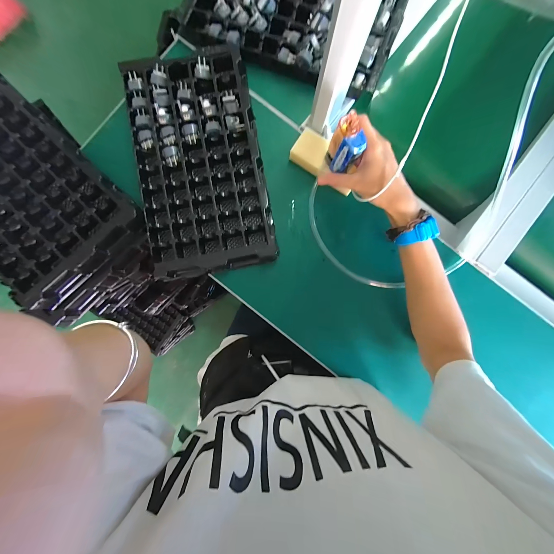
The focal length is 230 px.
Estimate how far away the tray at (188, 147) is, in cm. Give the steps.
Edges: (181, 58), (218, 271)
True size ≈ 35.5 cm
Apparent size = sqrt((218 - 181)^2 + (271 - 58)^2) = 216 px
Distance = focal length * true size / apparent size = 230 * 35.5 / 216 = 37.8 cm
